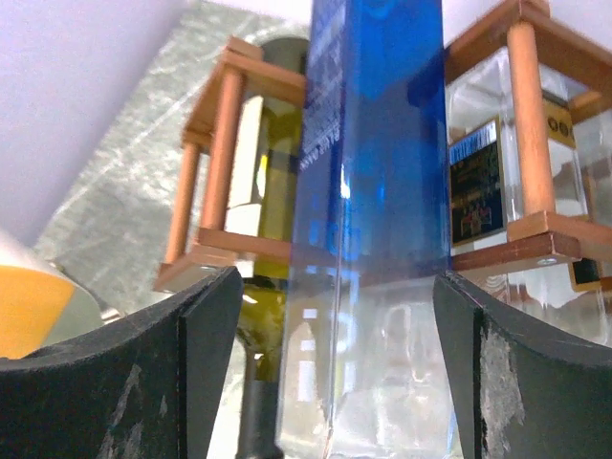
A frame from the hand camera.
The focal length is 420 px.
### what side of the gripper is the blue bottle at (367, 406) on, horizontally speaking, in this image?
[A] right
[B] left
[A] right

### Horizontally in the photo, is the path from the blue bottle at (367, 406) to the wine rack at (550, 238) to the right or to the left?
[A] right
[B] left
[A] right

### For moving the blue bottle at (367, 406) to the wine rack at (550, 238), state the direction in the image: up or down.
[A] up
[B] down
[A] up

